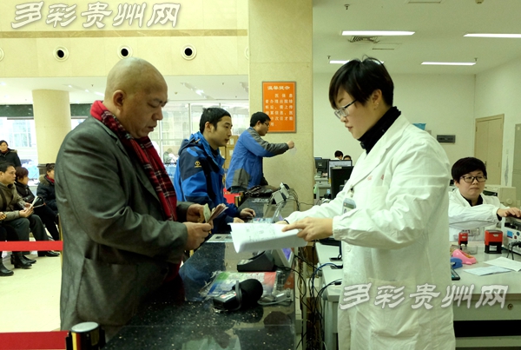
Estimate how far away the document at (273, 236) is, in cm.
108.0
